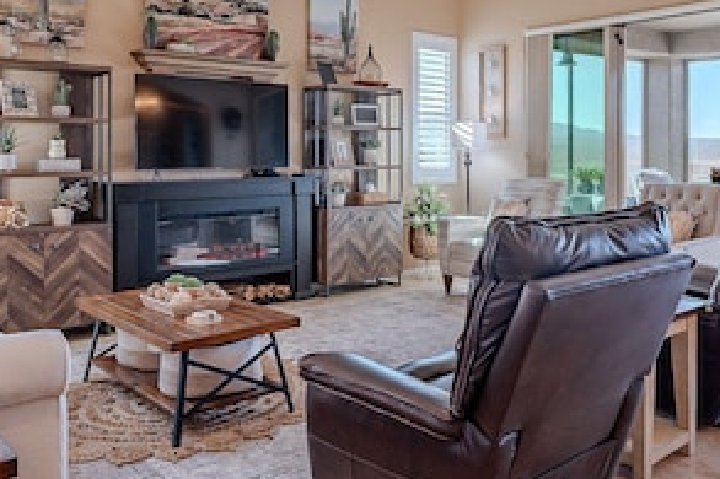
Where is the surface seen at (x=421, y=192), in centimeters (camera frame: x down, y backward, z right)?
(-48, -730, 63)

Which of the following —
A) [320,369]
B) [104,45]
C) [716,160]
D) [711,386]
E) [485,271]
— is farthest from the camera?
[716,160]

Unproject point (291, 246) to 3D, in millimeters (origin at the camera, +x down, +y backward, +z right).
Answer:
(34, -6363, -548)

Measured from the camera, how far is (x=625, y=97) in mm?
6570

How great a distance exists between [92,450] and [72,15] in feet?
10.9

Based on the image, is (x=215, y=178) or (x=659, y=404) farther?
(x=215, y=178)

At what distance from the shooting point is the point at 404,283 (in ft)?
23.0

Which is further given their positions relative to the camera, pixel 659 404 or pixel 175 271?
pixel 175 271

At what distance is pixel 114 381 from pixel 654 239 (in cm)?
314

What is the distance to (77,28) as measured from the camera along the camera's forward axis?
5468 mm

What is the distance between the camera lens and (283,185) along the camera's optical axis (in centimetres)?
626

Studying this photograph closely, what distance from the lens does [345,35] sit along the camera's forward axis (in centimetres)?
679

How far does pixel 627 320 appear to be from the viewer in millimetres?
2111

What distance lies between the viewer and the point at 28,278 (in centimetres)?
509

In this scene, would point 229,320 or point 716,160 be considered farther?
point 716,160

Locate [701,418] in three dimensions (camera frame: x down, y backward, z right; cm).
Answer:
(82, -335, 158)

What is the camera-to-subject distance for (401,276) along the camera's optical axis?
712 cm

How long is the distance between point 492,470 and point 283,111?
15.8 feet

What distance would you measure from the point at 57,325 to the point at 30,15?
2.13 m

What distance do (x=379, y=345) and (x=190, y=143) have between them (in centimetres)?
226

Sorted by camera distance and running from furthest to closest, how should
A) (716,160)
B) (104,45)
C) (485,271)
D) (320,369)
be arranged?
(716,160) → (104,45) → (320,369) → (485,271)

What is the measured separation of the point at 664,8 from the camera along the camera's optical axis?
224 inches

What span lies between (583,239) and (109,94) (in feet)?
13.9
